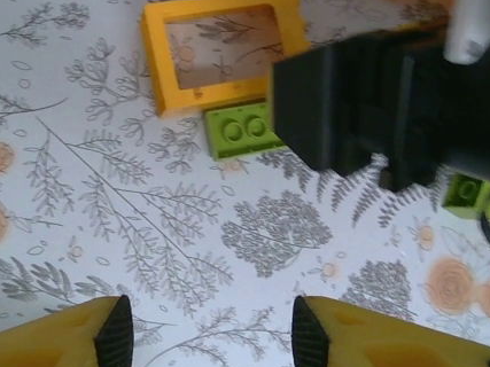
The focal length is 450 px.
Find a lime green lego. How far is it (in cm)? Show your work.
Location: (467, 195)
Opposite edges: (448, 188), (484, 204)
Size in the image = √((484 - 448)² + (204 - 188)²) = 39 px
True size ≈ 2.9 cm
Distance = focal length × true size / size in the image = 450 × 2.9 / 39 = 33.5 cm
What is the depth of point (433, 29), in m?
0.182
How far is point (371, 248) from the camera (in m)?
0.311
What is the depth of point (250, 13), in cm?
30.8
